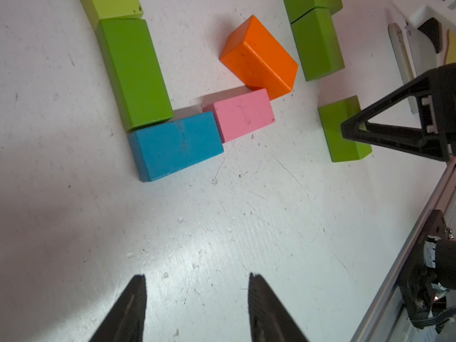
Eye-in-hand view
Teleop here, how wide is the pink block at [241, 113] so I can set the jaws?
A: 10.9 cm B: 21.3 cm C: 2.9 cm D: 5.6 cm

C: 2.9 cm

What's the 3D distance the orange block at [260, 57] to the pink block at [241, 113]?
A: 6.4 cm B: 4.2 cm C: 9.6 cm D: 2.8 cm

B: 4.2 cm

